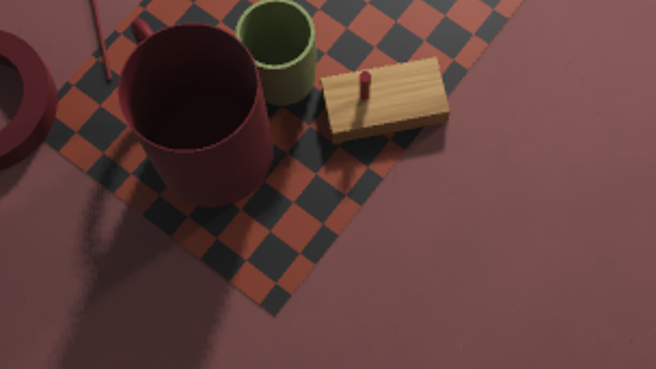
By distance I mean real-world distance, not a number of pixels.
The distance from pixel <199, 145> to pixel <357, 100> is 0.127 m.
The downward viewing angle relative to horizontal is 71°.
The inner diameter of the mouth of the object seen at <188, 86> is 0.091 m.
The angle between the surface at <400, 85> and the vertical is 90°.
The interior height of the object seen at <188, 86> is 0.115 m.
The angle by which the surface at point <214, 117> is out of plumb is 90°.
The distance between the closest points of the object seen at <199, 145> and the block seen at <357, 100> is 0.045 m.
